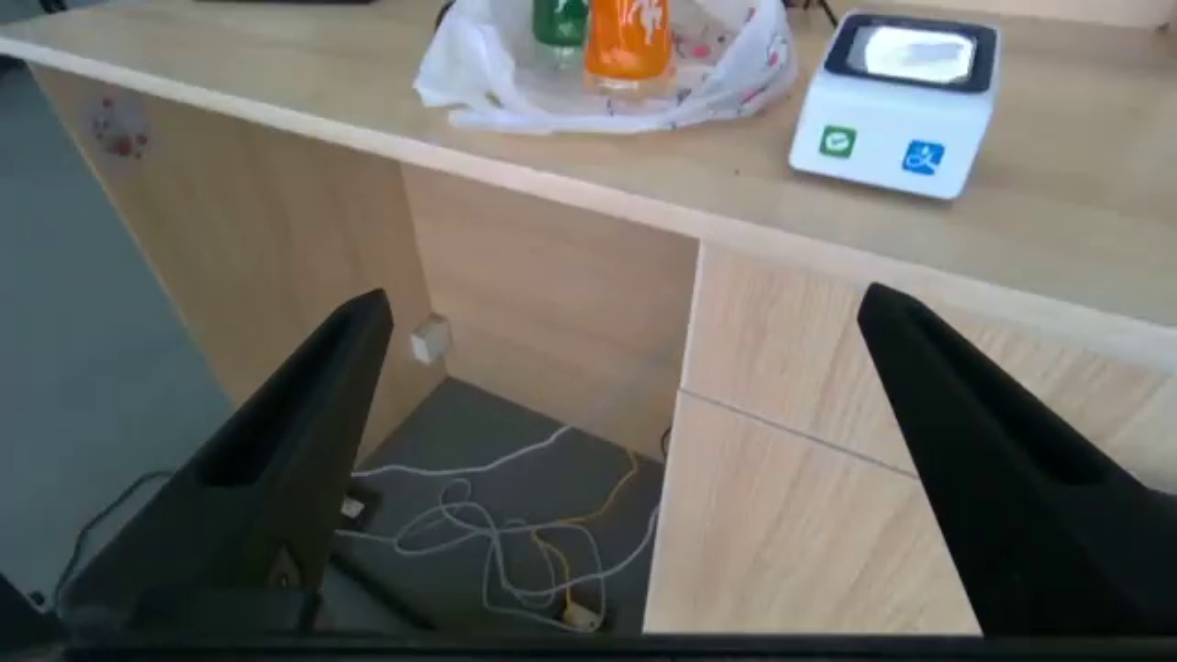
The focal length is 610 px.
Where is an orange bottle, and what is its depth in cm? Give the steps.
Position in the image: (628, 48)
Edges: (587, 45), (670, 45)
Span in pixels = 670 − 587 = 83 px
Real span ≈ 5.9 cm
Distance from the camera = focal length × real span ÷ span in pixels = 610 × 5.9 ÷ 83 = 43.4 cm
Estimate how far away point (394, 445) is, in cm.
145.9
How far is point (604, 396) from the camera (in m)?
1.34
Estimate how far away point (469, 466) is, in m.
1.41
